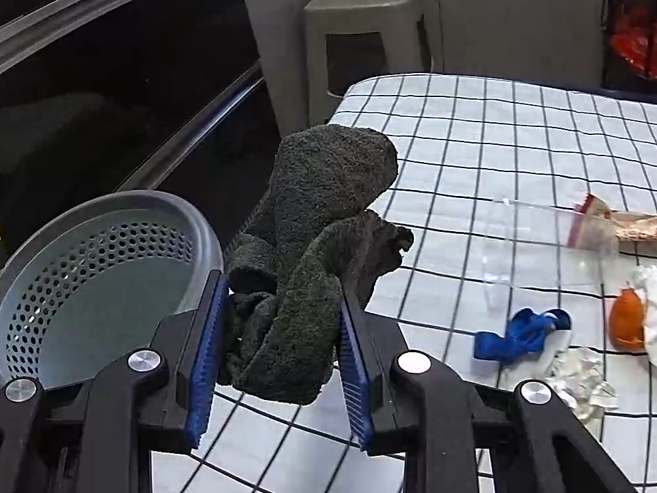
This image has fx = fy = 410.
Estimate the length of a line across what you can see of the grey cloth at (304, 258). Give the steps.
Physical span ≈ 5.0 cm
Opposite edges: (243, 228), (371, 292)
Span in pixels = √((371 − 243)² + (292 − 228)²) = 143 px
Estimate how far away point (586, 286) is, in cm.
23.3
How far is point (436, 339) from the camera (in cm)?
24.5
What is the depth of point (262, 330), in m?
0.116
